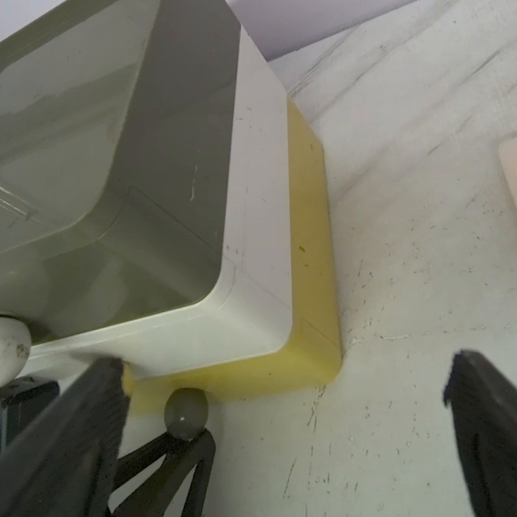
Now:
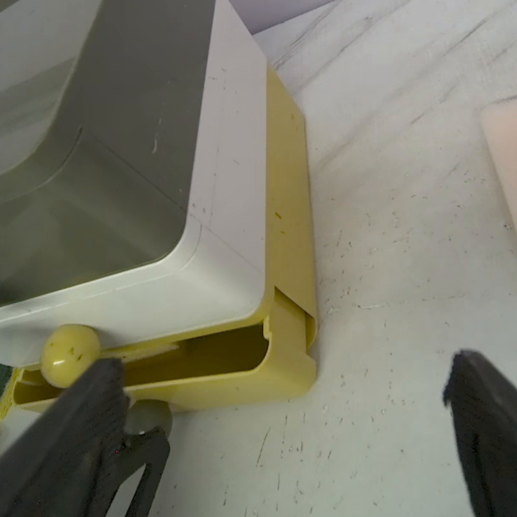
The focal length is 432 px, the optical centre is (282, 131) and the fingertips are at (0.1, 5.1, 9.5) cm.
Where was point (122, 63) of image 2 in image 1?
[163, 117]
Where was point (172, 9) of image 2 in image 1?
[202, 56]
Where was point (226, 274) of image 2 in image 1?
[258, 312]
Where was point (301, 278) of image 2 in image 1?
[324, 309]
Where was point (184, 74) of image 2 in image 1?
[215, 119]
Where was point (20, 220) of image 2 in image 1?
[69, 268]
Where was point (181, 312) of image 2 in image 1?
[214, 348]
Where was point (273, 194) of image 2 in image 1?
[297, 227]
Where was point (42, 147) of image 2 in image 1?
[97, 206]
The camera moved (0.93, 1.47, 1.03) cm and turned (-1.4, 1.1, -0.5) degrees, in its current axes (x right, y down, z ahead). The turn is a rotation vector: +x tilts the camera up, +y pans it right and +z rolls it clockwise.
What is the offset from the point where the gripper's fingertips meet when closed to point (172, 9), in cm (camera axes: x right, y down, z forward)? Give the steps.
Match in image 1: (202, 56)
Lens distortion: small, but non-square pixels can throw off triangulation
Depth by eye ≈ 22.2 cm
Right of the camera ≈ -5.7 cm
Down from the camera ≈ -5.8 cm
From the fingertips = (right, down, depth) - fingertips = (-5.7, -5.8, 22.2) - (0.1, 5.1, 9.5) = (-5.8, -10.9, 12.7) cm
Is that point where the fingertips would close? no
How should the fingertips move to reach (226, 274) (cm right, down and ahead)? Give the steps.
Match in image 1: (258, 312)
Lens distortion: small, but non-square pixels can throw off triangulation
Depth by eye ≈ 20.4 cm
Right of the camera ≈ -2.6 cm
Down from the camera ≈ 6.3 cm
From the fingertips = (right, down, depth) - fingertips = (-2.6, 6.3, 20.4) - (0.1, 5.1, 9.5) = (-2.7, 1.2, 10.9) cm
Is that point where the fingertips would close? no
